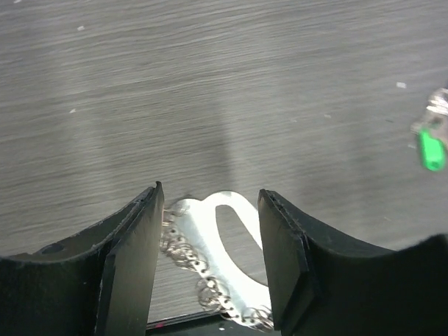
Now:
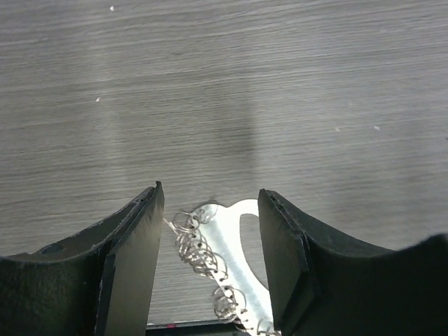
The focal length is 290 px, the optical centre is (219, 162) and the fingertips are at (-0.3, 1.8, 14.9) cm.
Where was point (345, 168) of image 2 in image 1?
[304, 154]
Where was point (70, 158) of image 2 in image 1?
[50, 167]
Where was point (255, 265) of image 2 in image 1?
[234, 254]
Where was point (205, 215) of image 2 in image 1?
[181, 210]
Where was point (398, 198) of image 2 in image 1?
[353, 177]
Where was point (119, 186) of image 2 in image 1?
[98, 190]
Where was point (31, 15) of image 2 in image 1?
[5, 39]
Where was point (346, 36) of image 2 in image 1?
[290, 39]
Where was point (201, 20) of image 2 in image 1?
[162, 33]
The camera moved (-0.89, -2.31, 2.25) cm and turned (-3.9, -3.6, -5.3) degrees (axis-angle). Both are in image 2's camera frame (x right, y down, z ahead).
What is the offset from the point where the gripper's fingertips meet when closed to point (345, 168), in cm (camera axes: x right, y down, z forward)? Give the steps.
Match in image 1: (304, 154)
Lens distortion: small
Without the rotation = (304, 154) rotated by (3.9, 3.6, 5.3) degrees = (326, 143)
Disparity in y = 143 - 168 = -25 px
Pixels from centre = 143 - 162 = -19 px
Depth = (focal length · move down - pixels from centre · move ahead) / disparity = (290 · (-2.31) - (-19) · 2.25) / (-25) = (-669.9 - (-42.75)) / (-25) = -627.15 / (-25) = 25.1 cm
Right of the camera = (x - centre x) · depth / focal length = (345 - 219) · 25.1 / 290 = 10.9 cm
Down from the camera = (y - centre y) · depth / focal length = (168 - 162) · 25.1 / 290 = 0.5 cm
Offset = (right, down, depth) - fingertips = (10.9, 0.5, 25.1) - (-0.3, 1.8, 14.9) = (11.2, -1.3, 10.2) cm
Would the fingertips close on that exact spot? no
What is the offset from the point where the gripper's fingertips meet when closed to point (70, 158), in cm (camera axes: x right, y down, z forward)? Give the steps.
Match in image 1: (50, 167)
Lens distortion: small
Without the rotation = (50, 167) rotated by (3.9, 3.6, 5.3) degrees = (74, 133)
Disparity in y = 133 - 158 = -25 px
Pixels from centre = 133 - 162 = -29 px
Depth = (focal length · move down - pixels from centre · move ahead) / disparity = (290 · (-2.31) - (-29) · 2.25) / (-25) = (-669.9 - (-65.25)) / (-25) = -604.65 / (-25) = 24.2 cm
Right of the camera = (x - centre x) · depth / focal length = (70 - 219) · 24.2 / 290 = -12.4 cm
Down from the camera = (y - centre y) · depth / focal length = (158 - 162) · 24.2 / 290 = -0.3 cm
Offset = (right, down, depth) - fingertips = (-12.4, -0.3, 24.2) - (-0.3, 1.8, 14.9) = (-12.1, -2.1, 9.3) cm
Would the fingertips close on that exact spot? no
